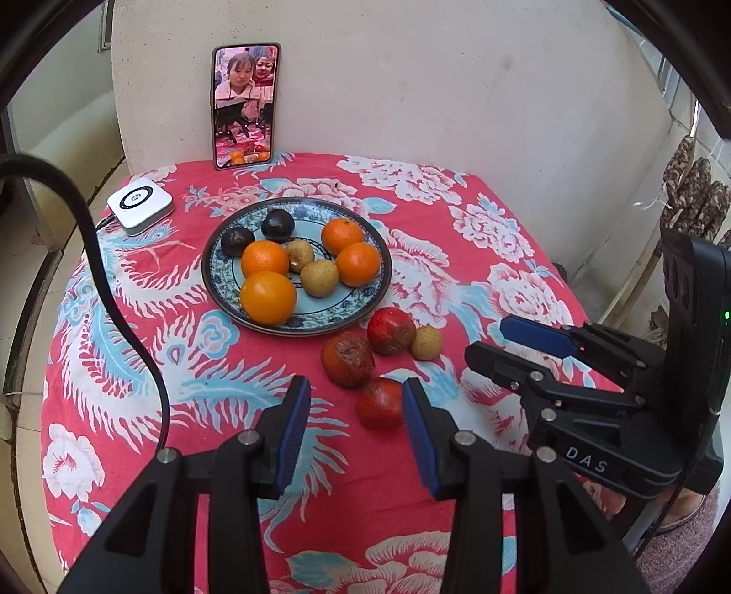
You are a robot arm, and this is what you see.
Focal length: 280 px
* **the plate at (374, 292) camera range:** 20.6 cm
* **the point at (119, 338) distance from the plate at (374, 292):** 19.8 cm
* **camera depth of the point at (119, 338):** 15.2 cm
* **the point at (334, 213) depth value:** 25.2 cm
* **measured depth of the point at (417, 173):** 36.5 cm
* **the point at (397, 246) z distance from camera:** 25.9 cm
